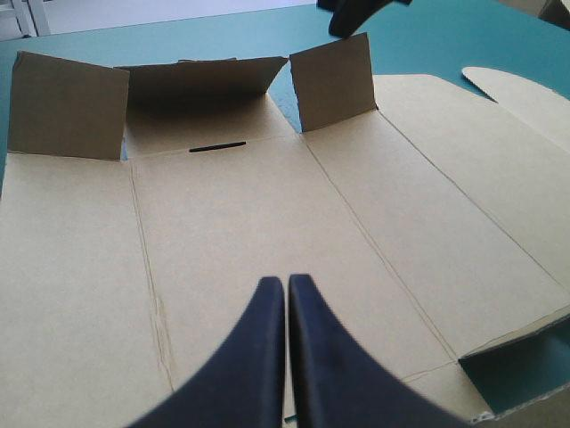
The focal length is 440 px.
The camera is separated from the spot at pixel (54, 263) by 0.347m.
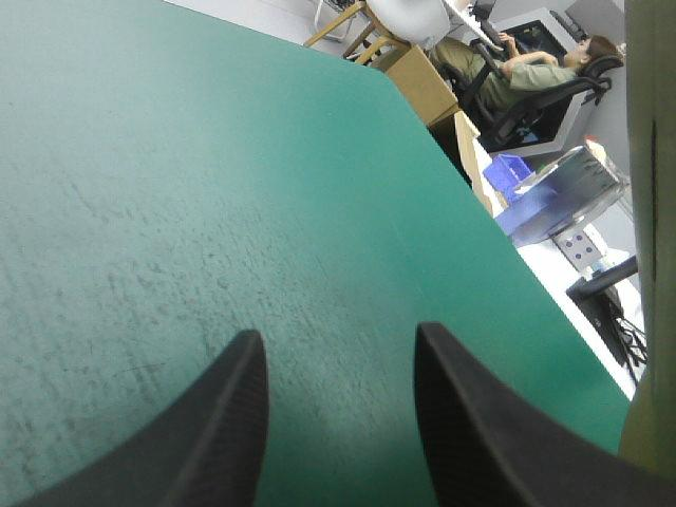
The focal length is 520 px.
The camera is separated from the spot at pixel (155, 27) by 0.561m.
